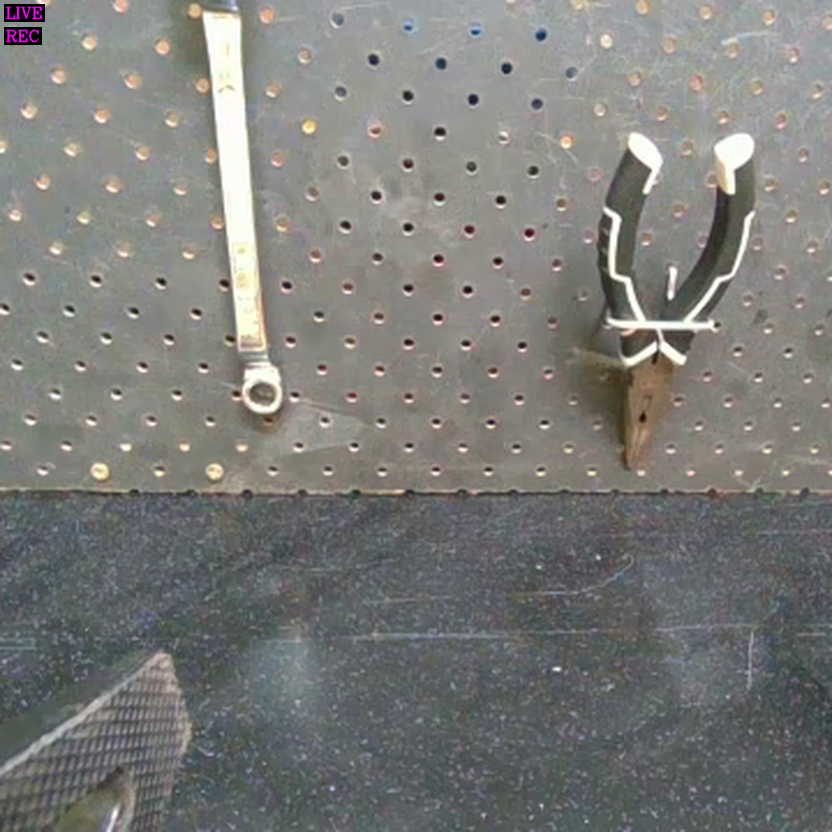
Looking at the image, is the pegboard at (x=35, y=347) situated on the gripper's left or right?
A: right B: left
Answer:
B
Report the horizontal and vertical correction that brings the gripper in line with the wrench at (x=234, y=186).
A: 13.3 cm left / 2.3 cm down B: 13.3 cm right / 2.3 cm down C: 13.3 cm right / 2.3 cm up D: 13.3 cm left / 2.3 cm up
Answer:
D
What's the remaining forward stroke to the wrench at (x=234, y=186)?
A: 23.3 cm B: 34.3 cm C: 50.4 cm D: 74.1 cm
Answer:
A
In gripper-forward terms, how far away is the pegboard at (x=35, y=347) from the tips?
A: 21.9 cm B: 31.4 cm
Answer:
A
